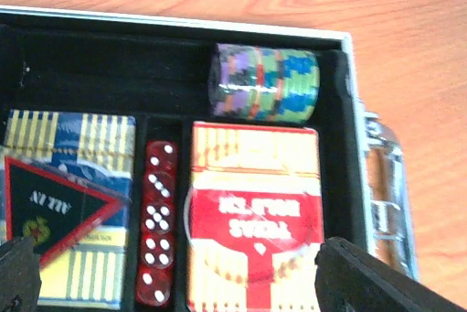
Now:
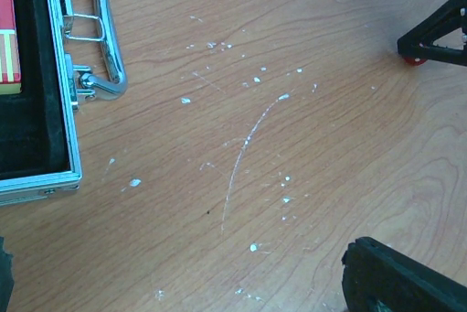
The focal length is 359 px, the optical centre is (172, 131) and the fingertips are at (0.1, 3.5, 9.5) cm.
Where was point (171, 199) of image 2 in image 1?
out of view
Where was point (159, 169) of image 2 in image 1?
out of view
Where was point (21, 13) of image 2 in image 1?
[329, 219]
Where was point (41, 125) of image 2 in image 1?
out of view
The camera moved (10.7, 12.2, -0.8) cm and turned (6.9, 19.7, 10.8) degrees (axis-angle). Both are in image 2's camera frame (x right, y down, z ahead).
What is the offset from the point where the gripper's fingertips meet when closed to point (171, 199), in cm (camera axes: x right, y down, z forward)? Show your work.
In image 1: out of view, so can't triangulate
Depth ≈ 20.8 cm
Right of the camera = (x − centre x) × depth ÷ focal length = (171 − 172) × 20.8 ÷ 359 = -0.1 cm
Down from the camera = (y − centre y) × depth ÷ focal length = (199 − 131) × 20.8 ÷ 359 = 3.9 cm
From the fingertips = (right, down, depth) − fingertips = (-0.1, 3.9, 20.8) − (0.1, 3.5, 9.5) = (-0.2, 0.4, 11.3) cm
Between the fingers? no
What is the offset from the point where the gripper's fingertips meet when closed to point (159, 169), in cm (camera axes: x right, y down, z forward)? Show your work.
In image 1: out of view, so can't triangulate
Depth ≈ 21.3 cm
Right of the camera = (x − centre x) × depth ÷ focal length = (159 − 172) × 21.3 ÷ 359 = -0.8 cm
Down from the camera = (y − centre y) × depth ÷ focal length = (169 − 131) × 21.3 ÷ 359 = 2.3 cm
From the fingertips = (right, down, depth) − fingertips = (-0.8, 2.3, 21.3) − (0.1, 3.5, 9.5) = (-0.9, -1.2, 11.8) cm
Between the fingers? no
